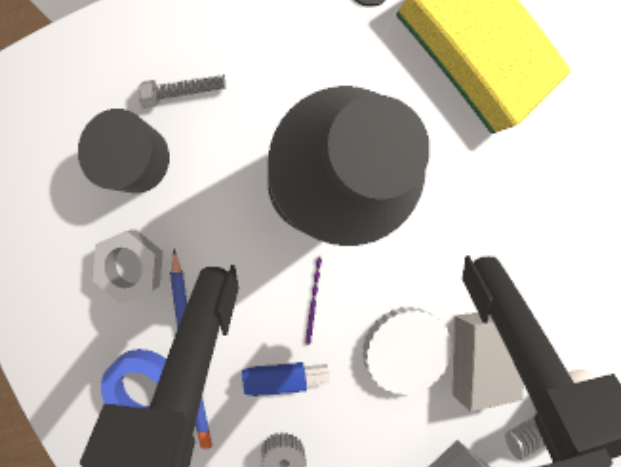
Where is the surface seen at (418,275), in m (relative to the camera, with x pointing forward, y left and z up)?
(0.279, -0.071, -0.028)

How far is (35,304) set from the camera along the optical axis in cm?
25.4

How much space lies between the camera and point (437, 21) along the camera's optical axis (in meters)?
0.238

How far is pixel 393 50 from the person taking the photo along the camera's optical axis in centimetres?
27.0

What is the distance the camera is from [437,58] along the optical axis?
0.268 metres

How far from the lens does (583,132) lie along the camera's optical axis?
289 mm

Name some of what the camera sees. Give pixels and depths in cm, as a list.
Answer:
- bottle (359, 157): 11.8 cm
- nut (111, 273): 24.8 cm
- block (482, 365): 25.3 cm
- cylinder (122, 153): 21.3 cm
- cap (406, 349): 26.7 cm
- plug (282, 378): 25.9 cm

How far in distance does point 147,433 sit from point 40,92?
254 millimetres

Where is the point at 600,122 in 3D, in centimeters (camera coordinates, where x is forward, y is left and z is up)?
(29.0, -23.9, 8.6)

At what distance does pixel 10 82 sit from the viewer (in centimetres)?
24.4

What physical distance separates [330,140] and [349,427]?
0.229 m

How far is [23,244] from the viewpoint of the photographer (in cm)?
25.1

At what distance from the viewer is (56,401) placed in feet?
0.846
